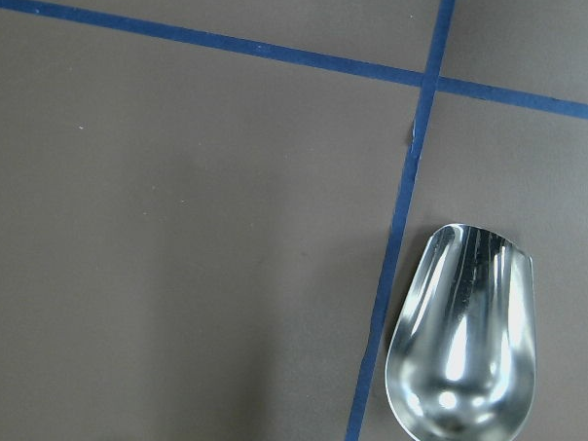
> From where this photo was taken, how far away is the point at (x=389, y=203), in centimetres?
32.3cm.
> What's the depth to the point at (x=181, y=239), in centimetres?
33.3cm.
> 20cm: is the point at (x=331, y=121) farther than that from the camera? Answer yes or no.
Yes.
